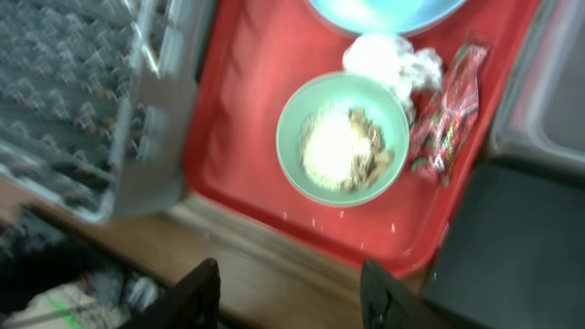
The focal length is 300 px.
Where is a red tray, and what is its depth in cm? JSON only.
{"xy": [275, 47], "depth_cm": 33.4}
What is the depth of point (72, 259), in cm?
40.4
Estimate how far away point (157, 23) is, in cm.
28.4
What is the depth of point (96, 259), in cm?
41.0
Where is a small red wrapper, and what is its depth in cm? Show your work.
Pixel: (448, 118)
Edges: (420, 175), (479, 46)
Apparent span = √((479 − 420)² + (175 − 46)²) = 142 px
True span ≈ 12.9 cm
Distance from the camera = focal length × true span / apparent span = 300 × 12.9 / 142 = 27.3 cm
